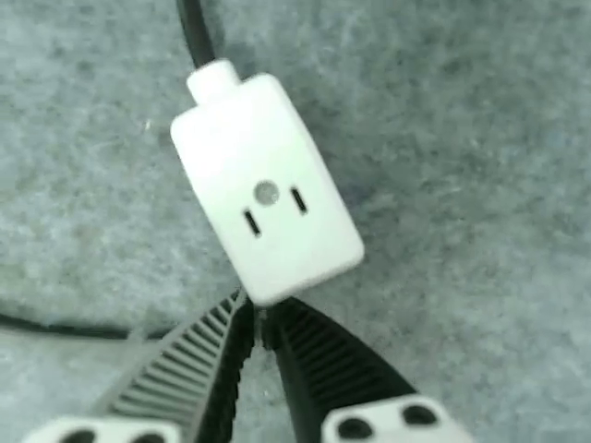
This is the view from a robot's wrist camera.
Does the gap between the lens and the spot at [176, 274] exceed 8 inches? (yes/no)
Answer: no
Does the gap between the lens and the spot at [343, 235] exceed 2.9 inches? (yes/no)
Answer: yes
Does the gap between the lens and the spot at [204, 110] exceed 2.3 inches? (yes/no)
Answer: yes
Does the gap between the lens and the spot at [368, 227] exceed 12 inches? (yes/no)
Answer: no
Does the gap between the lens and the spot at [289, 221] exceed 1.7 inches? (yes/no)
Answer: yes
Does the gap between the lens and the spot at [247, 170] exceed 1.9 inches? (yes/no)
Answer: yes
